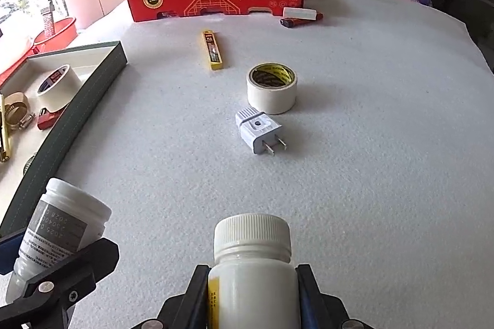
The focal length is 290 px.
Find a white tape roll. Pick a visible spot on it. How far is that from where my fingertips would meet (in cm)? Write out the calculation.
Where the fingertips would meet: at (256, 278), depth ≈ 12.9 cm
White tape roll: at (267, 77), depth ≈ 27.6 cm
Ahead = object depth - fingertip depth = 27.6 - 12.9 = 14.7 cm
Right of the fingertips ≈ 1.3 cm
Down from the fingertips ≈ -16.1 cm
Straight-line distance = √(ahead² + right² + down²) = √(14.7² + 1.3² + (-16.1)²) = 21.8 cm
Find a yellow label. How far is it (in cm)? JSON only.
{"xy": [213, 291], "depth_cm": 9.8}
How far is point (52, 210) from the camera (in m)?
0.11
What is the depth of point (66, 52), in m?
0.31
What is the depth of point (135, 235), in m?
0.21
